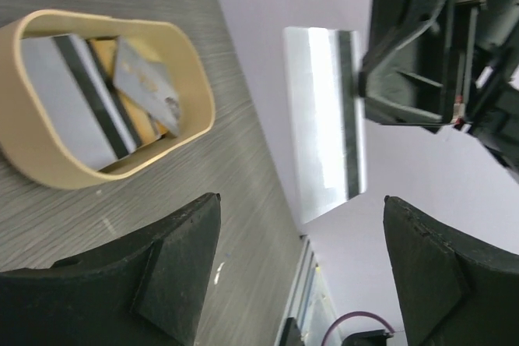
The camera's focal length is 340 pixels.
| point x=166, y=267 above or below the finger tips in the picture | Below. |
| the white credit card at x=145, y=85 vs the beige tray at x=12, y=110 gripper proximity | The beige tray. |
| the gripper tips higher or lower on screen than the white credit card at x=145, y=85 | Lower. |
